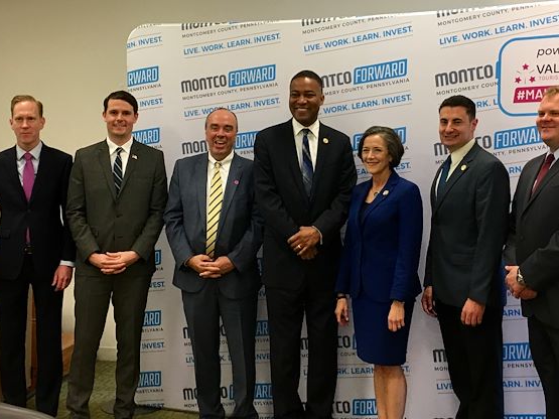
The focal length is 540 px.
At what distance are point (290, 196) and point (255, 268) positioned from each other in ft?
1.57

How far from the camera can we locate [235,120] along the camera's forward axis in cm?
308

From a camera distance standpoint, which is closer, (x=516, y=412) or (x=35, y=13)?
(x=516, y=412)

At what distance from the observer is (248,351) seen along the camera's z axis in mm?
3001

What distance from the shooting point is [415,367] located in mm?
3164

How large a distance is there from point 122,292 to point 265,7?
2.41 metres

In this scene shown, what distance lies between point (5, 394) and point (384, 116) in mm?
2700

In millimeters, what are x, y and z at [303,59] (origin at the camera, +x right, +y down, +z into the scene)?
(148, -918, 3291)

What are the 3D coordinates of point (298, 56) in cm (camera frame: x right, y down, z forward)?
(12, -94, 330)

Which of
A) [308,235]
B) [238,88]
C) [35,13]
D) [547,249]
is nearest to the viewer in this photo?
[547,249]

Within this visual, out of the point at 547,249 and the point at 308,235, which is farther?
the point at 308,235

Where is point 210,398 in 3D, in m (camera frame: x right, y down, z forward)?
(-0.39, 1.06, 3.02)

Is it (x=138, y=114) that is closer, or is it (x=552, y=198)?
(x=552, y=198)

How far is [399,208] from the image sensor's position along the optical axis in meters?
2.65

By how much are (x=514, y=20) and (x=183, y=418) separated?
3058mm

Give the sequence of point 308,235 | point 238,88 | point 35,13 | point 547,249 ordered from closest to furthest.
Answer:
point 547,249 → point 308,235 → point 238,88 → point 35,13

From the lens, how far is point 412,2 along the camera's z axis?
3899 mm

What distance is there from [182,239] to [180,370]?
103 cm

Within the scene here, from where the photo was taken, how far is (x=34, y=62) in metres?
4.46

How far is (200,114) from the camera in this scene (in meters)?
3.47

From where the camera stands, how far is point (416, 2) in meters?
3.89

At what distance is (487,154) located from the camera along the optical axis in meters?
2.55

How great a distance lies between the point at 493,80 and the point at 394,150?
2.72ft
